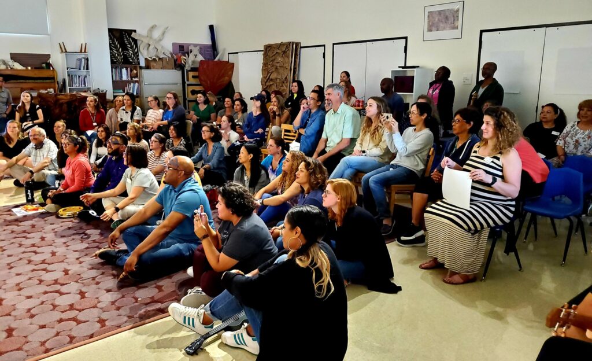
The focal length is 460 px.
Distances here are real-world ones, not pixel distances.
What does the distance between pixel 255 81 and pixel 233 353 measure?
9237 mm

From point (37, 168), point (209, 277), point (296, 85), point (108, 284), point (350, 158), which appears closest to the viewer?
point (209, 277)

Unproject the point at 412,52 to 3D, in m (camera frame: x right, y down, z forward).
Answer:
(1.91, -2.09, 7.52)

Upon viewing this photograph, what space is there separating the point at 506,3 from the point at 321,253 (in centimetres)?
576

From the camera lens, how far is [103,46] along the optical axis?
10.9m

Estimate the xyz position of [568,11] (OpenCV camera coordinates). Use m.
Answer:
(3.37, -2.09, 5.68)

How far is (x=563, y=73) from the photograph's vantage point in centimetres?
585

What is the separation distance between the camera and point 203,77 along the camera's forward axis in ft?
38.9

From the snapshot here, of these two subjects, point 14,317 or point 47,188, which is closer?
point 14,317

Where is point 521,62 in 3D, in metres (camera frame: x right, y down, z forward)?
(3.07, -1.61, 6.25)

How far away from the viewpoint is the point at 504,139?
3447 millimetres

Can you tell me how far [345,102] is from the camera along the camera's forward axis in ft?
23.6

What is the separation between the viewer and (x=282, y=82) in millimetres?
10203

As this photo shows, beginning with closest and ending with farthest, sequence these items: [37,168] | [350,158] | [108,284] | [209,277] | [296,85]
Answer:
[209,277]
[108,284]
[350,158]
[37,168]
[296,85]

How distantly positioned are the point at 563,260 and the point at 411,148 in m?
1.64

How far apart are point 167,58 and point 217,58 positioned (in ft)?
4.32

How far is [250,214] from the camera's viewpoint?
9.45ft

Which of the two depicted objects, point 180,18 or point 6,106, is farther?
point 180,18

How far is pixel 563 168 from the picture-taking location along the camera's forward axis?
4.17 metres

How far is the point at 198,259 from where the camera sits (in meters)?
3.11

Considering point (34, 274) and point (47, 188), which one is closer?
point (34, 274)

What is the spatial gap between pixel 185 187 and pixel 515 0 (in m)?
5.23

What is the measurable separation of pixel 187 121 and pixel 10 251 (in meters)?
4.16
